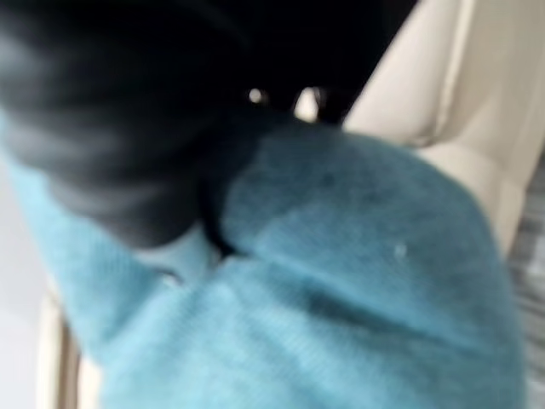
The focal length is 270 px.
Question: Can you measure pixel (493, 388) to pixel (522, 388)? In inches, please.
Answer: 0.6 inches

Question: What is the distance between pixel (320, 234) and pixel (438, 291), measured point to point? In inches, please.
Answer: 1.3 inches

Question: Determine the distance from pixel (228, 277) to pixel (421, 298). In inches, please.
Answer: 2.0 inches

Question: How far from the camera would you say pixel (228, 277) is? In inches, please.
Answer: 3.1 inches

Question: How far from the camera would you say pixel (438, 291) is? In inches, please.
Answer: 2.8 inches

Question: How far off is pixel (522, 388) from whoever took this picture? In inches, please.
Answer: 3.0 inches

Question: Quick one: depth of pixel (243, 175)? In inches, please.
Answer: 2.8 inches

